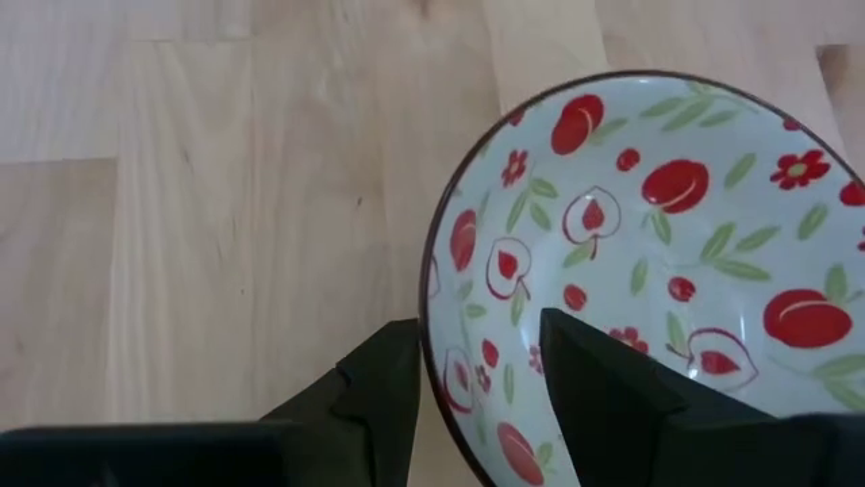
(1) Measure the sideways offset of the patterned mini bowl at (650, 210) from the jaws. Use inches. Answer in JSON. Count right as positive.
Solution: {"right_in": 2.1}
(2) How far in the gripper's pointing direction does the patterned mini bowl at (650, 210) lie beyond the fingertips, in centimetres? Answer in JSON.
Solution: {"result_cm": 3.1}
